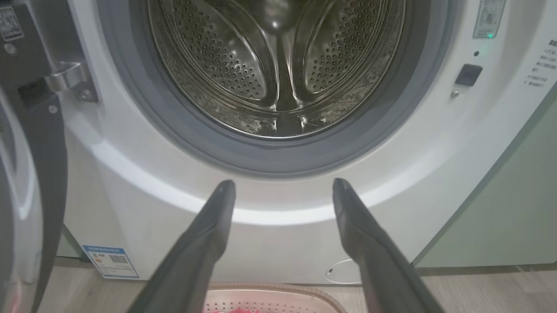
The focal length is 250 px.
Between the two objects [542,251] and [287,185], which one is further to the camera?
[542,251]

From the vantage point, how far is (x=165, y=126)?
30.4 centimetres

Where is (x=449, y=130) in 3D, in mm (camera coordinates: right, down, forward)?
(221, -34, 306)

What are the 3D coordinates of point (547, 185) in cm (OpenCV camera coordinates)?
(45.4, 4.7, 37.0)

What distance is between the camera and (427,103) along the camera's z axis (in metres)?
0.290

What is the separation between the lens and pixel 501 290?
1.903ft

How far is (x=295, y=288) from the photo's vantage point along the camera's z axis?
390mm

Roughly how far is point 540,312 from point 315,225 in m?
0.693

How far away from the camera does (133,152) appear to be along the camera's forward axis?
325 millimetres

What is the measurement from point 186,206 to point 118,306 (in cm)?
32.3

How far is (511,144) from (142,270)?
664 mm

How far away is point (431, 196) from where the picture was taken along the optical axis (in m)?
0.355

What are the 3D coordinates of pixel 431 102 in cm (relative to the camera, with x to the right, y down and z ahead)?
(18.3, -6.5, 28.8)

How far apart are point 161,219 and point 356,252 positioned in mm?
367

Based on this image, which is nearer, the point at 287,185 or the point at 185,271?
the point at 185,271

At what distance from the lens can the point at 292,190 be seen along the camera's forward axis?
37.1cm

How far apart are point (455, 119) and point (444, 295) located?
50.8 cm

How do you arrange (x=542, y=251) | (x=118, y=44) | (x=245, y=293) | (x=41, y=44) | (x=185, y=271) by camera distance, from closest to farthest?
1. (x=185, y=271)
2. (x=41, y=44)
3. (x=118, y=44)
4. (x=245, y=293)
5. (x=542, y=251)

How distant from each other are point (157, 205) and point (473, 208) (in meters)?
0.513

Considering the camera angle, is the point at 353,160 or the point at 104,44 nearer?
the point at 104,44

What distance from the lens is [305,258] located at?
1.479ft

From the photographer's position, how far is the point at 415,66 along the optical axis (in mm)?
263

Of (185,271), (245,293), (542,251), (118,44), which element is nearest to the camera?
(185,271)
